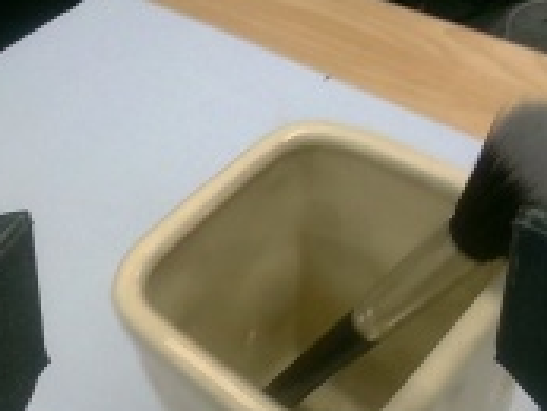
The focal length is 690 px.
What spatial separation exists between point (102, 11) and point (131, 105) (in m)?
0.11

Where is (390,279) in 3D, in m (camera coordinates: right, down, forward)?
(0.029, 0.019, 0.177)

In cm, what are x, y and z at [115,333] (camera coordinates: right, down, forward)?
(-6.7, 5.5, 28.5)

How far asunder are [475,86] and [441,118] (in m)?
0.03

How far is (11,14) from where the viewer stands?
0.65 m

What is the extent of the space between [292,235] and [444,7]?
1563mm

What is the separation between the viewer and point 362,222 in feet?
0.67

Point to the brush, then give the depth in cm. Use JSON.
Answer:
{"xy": [545, 162], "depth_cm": 13.2}

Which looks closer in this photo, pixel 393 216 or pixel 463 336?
pixel 463 336

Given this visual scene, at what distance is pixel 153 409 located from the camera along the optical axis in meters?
0.26

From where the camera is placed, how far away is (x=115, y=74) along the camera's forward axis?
41.8cm

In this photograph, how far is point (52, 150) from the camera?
0.38 metres

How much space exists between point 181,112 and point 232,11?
0.13m

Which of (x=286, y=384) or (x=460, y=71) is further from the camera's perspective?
(x=460, y=71)

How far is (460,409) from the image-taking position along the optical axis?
0.15 m

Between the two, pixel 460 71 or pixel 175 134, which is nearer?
pixel 175 134

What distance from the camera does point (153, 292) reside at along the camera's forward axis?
0.555 ft

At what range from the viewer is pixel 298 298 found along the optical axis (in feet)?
0.78
